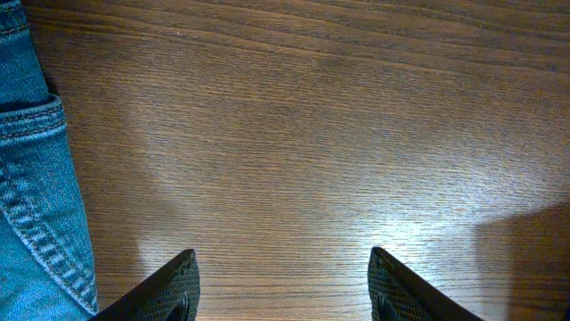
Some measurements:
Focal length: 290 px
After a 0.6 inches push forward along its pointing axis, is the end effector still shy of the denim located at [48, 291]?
Yes.

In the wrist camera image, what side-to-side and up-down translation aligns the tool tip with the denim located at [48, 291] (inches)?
Left 4.7 inches, then down 2.0 inches.

